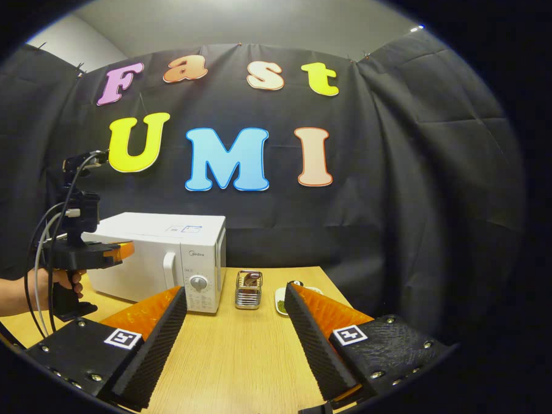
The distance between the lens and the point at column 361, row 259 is 34 inches.
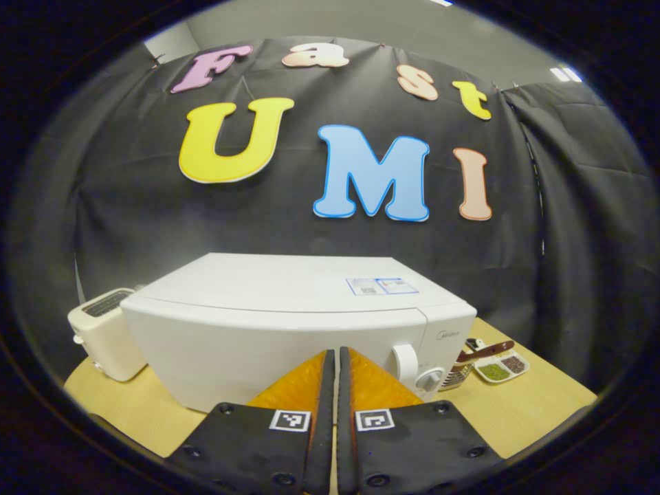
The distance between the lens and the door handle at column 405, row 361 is 7 inches.
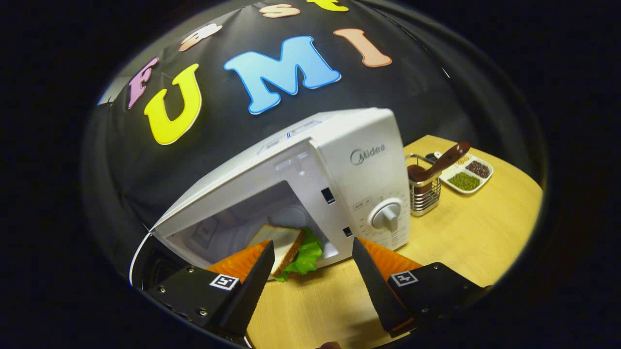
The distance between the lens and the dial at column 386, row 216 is 6 inches.
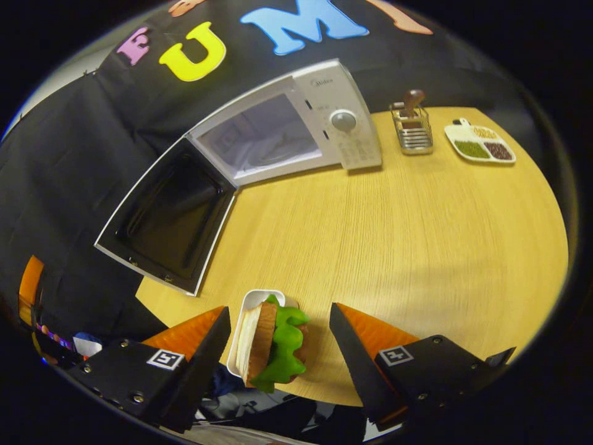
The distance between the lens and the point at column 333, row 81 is 9 inches.
